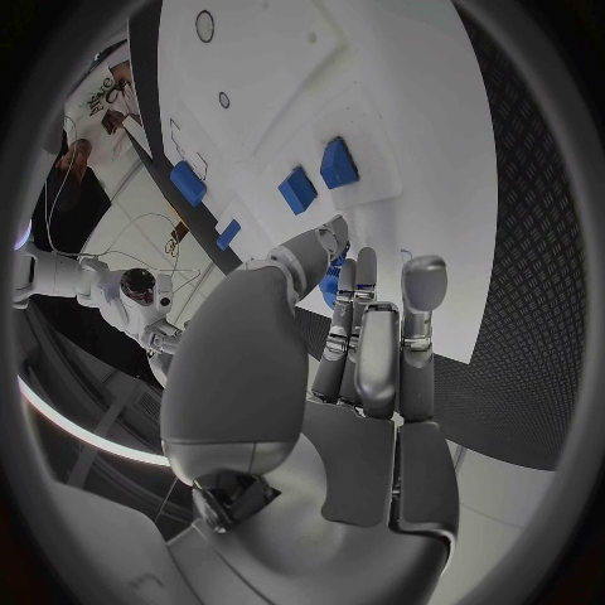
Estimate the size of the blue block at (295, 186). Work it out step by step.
True size ~ 2.1 cm
Endpoints: (288, 176), (308, 205)
Apparent size = sqrt((308 - 288)**2 + (205 - 176)**2) = 35 px
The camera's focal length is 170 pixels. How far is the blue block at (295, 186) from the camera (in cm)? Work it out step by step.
Distance = focal length * true size / apparent size = 170 * 2.1 / 35 = 10.2 cm
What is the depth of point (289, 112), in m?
0.082
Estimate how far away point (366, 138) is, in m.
0.068
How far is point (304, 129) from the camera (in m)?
0.083
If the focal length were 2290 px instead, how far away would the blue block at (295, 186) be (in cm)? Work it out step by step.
Distance = focal length * true size / apparent size = 2290 * 2.1 / 35 = 137.4 cm
